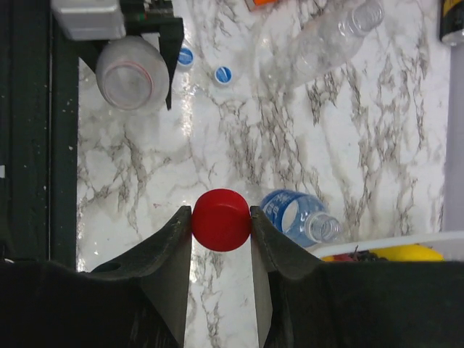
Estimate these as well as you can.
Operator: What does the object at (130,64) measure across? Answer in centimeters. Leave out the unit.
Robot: 5.7
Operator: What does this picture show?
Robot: A gripper with dark fingers holds a round red object above a marble-patterned surface with plastic bottles, small blue-and-white round pieces and a pale bin, while another dark gripper holds a whitish object at the upper left.
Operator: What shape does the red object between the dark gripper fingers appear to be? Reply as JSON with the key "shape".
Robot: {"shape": "round"}
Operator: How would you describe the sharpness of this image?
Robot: Somewhat soft and slightly blurry
